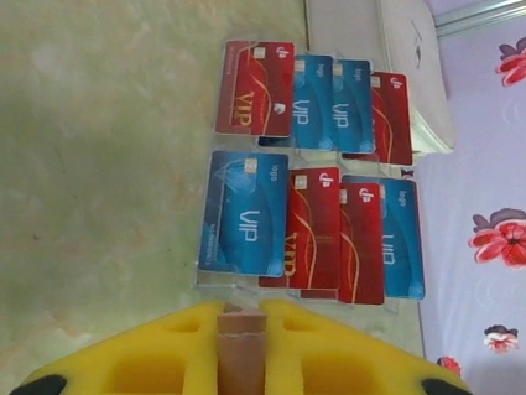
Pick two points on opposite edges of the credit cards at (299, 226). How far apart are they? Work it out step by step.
Physical size ≈ 8.3 cm
Edges: (299, 170), (299, 287)
Size in pixels = 287 - 170 = 117 px
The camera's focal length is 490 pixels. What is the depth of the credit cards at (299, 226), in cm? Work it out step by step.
Distance = focal length * physical size / size in pixels = 490 * 8.3 / 117 = 34.8 cm
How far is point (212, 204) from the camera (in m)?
0.33
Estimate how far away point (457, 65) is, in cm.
82.1
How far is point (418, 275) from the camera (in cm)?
33.0
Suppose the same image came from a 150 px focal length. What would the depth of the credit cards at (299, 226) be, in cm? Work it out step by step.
Distance = focal length * physical size / size in pixels = 150 * 8.3 / 117 = 10.6 cm
